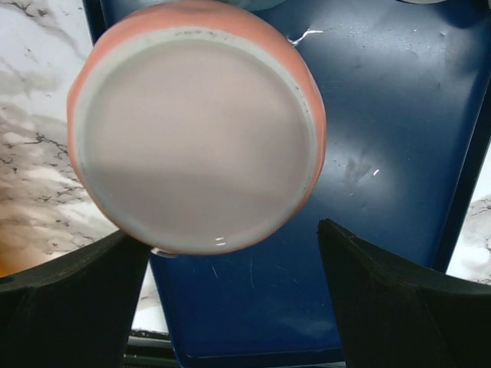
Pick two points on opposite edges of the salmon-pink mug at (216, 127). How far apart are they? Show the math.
Actual size ≈ 7.3 cm
Opposite edges: (68, 127), (325, 127)
Apparent size = 325 − 68 = 257 px
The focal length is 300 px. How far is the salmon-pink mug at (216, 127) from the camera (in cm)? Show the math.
Depth = focal length × actual size / apparent size = 300 × 7.3 / 257 = 8.5 cm
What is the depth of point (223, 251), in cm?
10.7
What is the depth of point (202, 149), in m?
0.09
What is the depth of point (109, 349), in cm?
10.3
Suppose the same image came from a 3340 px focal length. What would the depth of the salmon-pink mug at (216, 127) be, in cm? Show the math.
Depth = focal length × actual size / apparent size = 3340 × 7.3 / 257 = 94.9 cm
